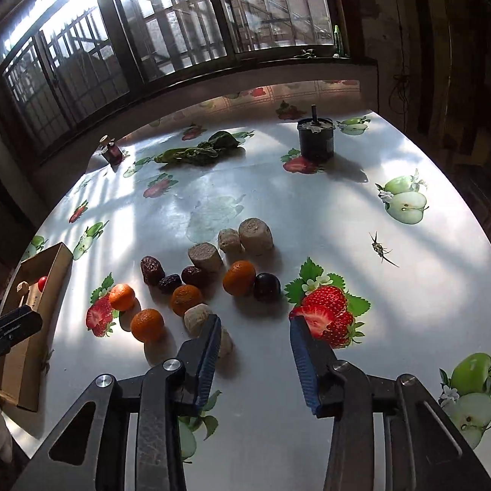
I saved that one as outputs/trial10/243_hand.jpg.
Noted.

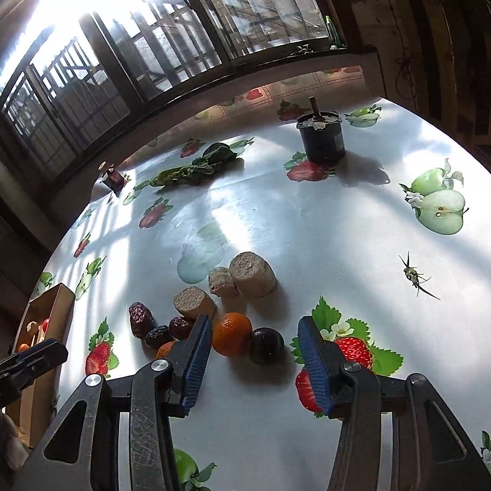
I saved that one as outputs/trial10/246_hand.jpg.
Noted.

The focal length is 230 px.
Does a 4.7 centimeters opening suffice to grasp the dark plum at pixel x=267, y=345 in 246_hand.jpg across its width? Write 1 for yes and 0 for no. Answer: 1
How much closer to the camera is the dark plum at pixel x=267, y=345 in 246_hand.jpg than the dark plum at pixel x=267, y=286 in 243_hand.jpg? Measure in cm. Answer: 5.5 centimeters
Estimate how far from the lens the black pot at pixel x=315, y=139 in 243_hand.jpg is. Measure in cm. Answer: 31.6 centimeters
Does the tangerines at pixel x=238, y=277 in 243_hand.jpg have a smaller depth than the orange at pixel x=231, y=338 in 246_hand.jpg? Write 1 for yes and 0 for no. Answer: 0
